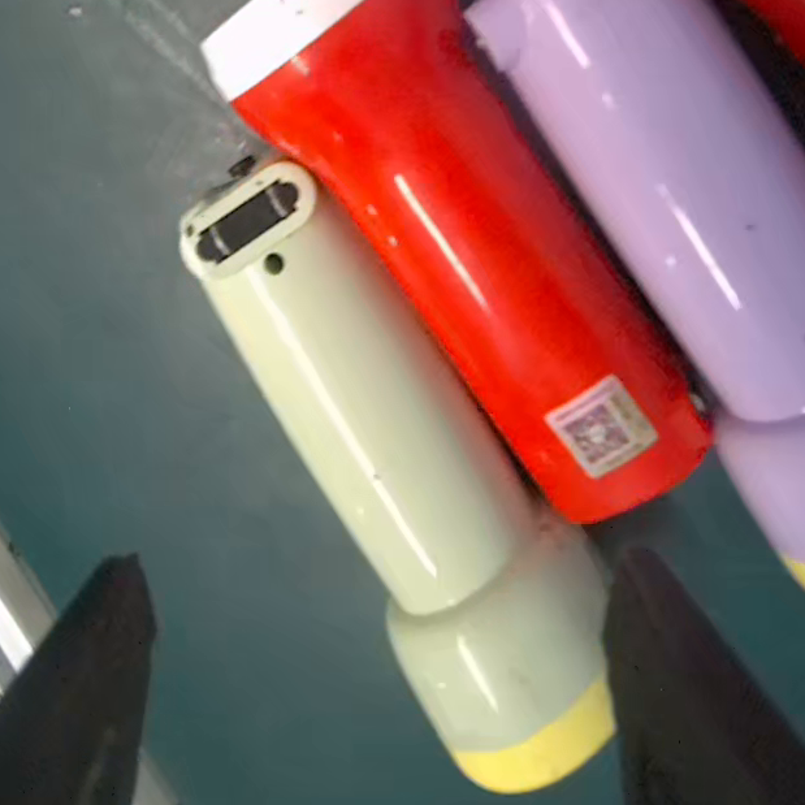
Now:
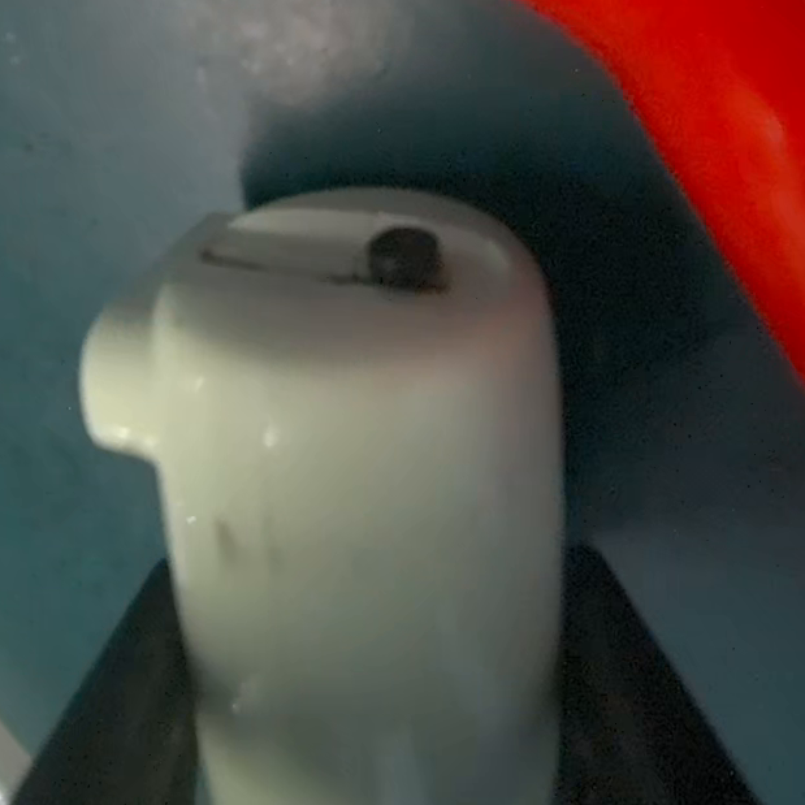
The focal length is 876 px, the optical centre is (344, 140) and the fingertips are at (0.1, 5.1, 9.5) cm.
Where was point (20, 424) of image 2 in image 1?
[88, 395]
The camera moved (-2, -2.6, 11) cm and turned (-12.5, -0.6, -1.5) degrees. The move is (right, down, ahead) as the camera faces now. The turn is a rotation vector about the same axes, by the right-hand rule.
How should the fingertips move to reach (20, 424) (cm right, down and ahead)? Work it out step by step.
Same point in image 1: (88, 395)
Lens distortion: small
Without the rotation = (88, 395) rotated by (12.5, 0.6, 1.5) degrees = (103, 190)
Shift in y = 190 - 424 = -234 px
Pixels from centre = 190 - 140 = 50 px
Depth = (focal length * move down - pixels from centre * move ahead) / shift = (876 * (-2.6) - 50 * 11) / (-234) = (-2277.6 - 550) / (-234) = -2827.6 / (-234) = 12.1 cm
Right of the camera ~ -4.5 cm
Down from the camera ~ 3.7 cm
Offset = (right, down, depth) - fingertips = (-4.5, 3.7, 12.1) - (0.1, 5.1, 9.5) = (-4.6, -1.4, 2.6) cm
Between the fingers? no
